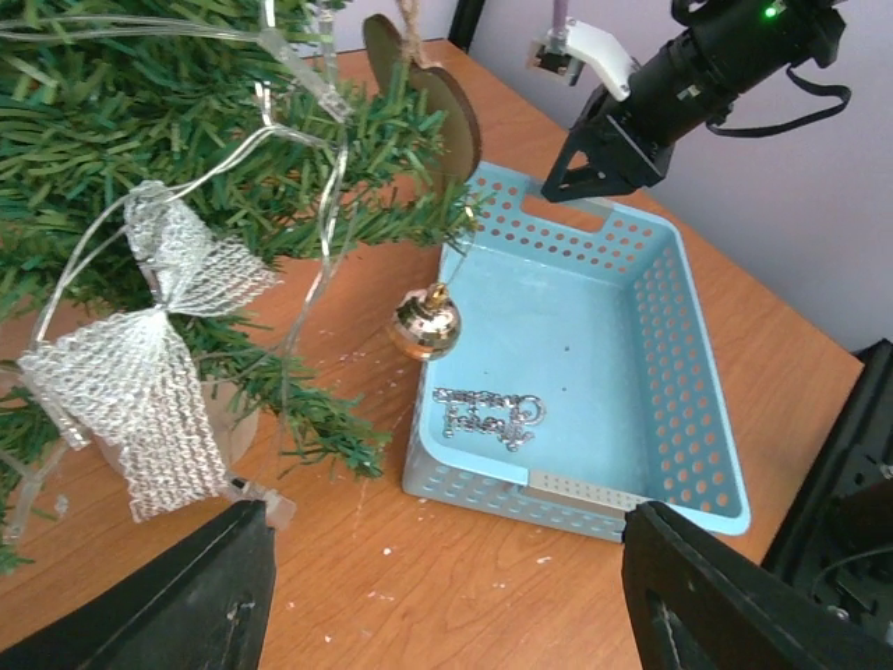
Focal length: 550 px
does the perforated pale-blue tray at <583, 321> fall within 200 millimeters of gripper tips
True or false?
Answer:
false
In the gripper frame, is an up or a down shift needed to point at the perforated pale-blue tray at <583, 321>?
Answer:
down
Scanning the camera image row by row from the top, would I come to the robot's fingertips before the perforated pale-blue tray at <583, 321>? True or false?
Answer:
false
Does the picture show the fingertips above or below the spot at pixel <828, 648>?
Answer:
above
